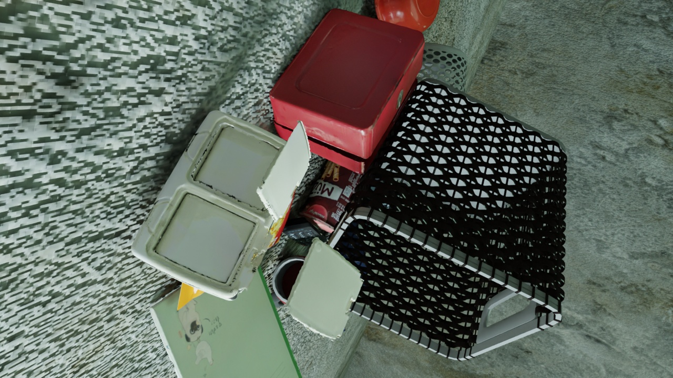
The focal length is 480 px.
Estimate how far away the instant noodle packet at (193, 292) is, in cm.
55.7
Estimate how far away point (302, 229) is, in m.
0.792
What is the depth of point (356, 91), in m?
0.504
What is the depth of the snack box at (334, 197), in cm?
78.8
